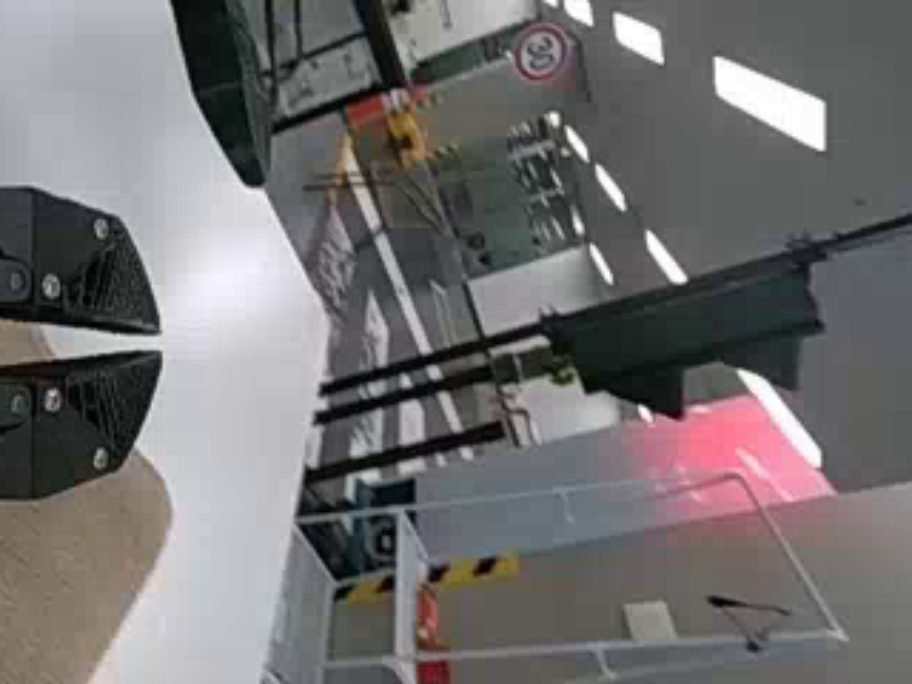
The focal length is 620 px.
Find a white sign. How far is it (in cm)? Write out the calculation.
Pixel: (545, 49)
Opposite edges: (524, 34), (560, 70)
Size in the image = √((560 − 524)² + (70 − 34)²) = 51 px
Physical size ≈ 56.1 cm
Depth = focal length × physical size / size in the image = 620 × 56.1 / 51 = 682.0 cm
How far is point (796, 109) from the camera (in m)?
3.61
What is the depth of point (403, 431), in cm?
444.3
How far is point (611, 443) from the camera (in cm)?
249.7
